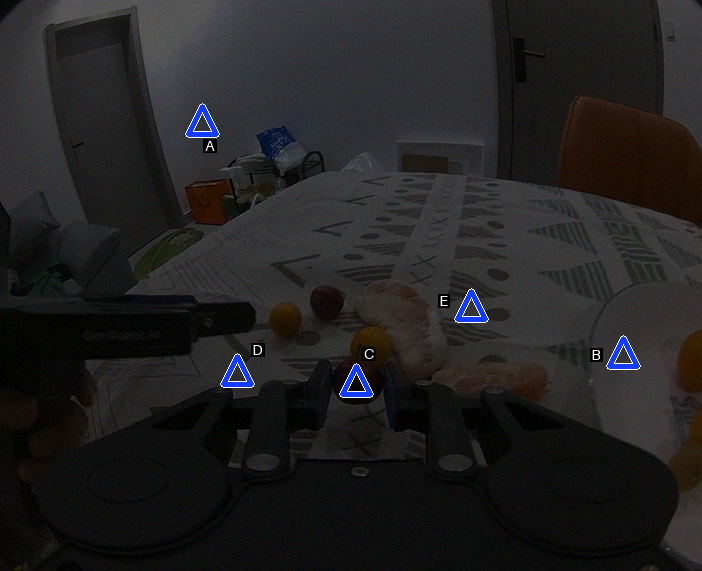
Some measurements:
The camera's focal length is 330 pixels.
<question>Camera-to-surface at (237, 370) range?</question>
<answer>20 centimetres</answer>
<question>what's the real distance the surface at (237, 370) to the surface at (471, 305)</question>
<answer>17 centimetres</answer>
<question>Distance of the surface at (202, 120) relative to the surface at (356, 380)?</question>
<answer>257 centimetres</answer>
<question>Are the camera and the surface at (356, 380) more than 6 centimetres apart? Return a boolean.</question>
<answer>true</answer>
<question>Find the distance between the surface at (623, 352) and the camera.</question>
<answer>15 centimetres</answer>
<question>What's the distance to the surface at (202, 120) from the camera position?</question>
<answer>201 centimetres</answer>
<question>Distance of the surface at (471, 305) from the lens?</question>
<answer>23 centimetres</answer>
